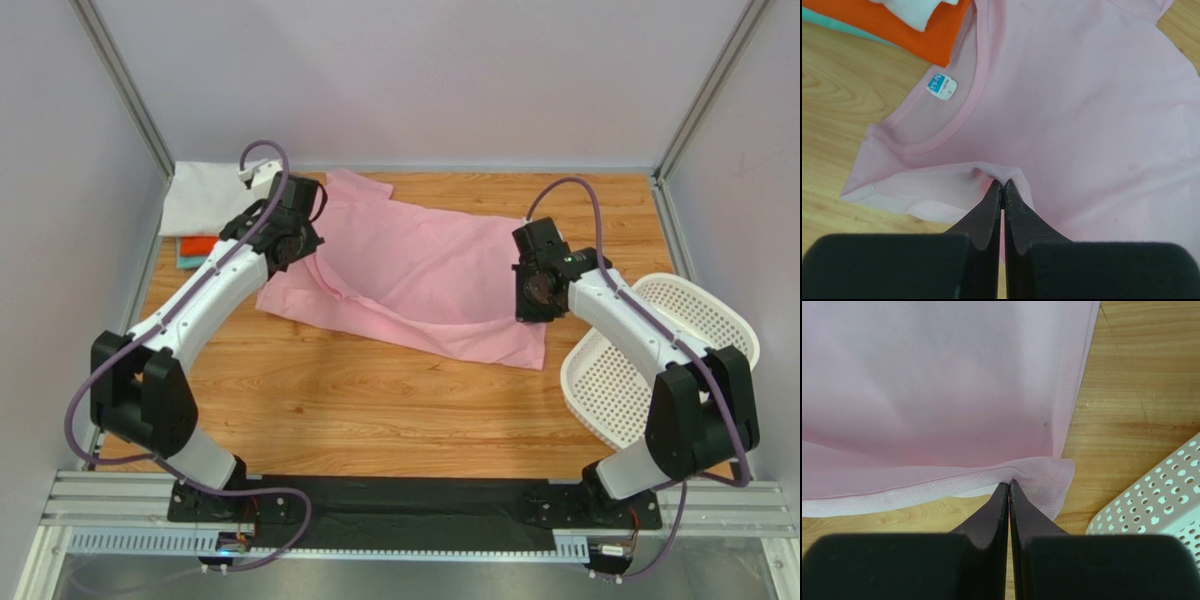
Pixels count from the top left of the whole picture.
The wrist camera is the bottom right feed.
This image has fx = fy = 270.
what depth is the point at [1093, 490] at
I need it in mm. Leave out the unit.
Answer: 252
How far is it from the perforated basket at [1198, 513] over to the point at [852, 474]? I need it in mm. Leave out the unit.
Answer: 265
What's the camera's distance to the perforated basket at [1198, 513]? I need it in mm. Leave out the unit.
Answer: 158
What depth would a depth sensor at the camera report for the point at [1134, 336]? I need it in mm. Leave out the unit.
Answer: 194
